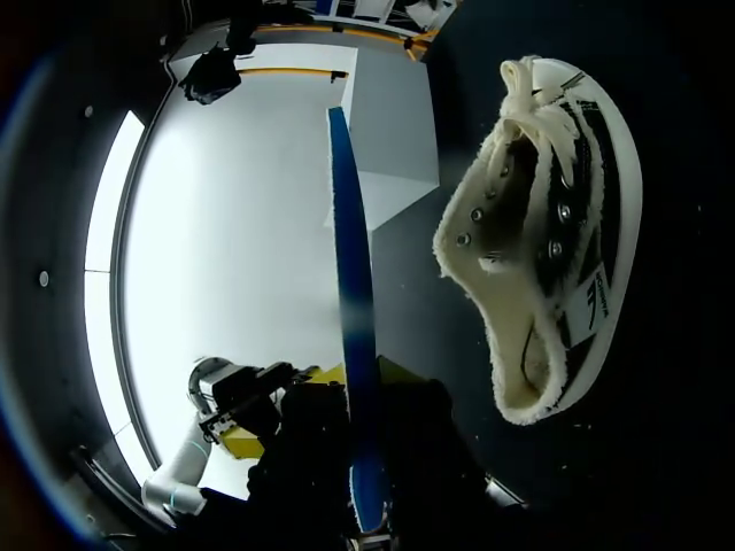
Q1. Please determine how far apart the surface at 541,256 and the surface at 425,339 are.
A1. 0.305 m.

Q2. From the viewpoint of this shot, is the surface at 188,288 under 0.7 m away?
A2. No.

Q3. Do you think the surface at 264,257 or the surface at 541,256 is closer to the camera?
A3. The surface at 541,256.

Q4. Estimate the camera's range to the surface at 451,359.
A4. 0.283 m.

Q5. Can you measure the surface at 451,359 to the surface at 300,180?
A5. 1.523 m.

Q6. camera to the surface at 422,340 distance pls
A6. 0.371 m.

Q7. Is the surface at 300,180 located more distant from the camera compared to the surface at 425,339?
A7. Yes.

